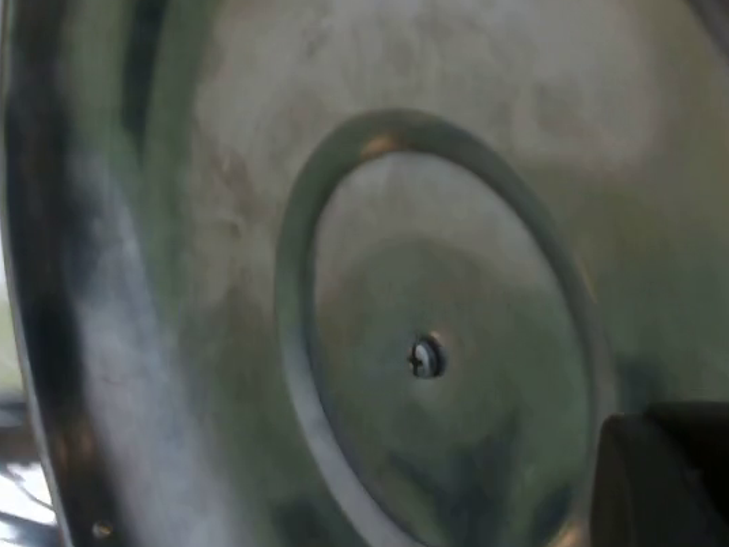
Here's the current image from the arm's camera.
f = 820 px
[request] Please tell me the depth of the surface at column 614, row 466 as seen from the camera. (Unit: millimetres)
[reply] roughly 101mm
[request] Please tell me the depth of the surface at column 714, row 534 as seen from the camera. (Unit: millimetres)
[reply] roughly 80mm
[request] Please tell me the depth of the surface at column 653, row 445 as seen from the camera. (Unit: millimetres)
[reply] roughly 99mm
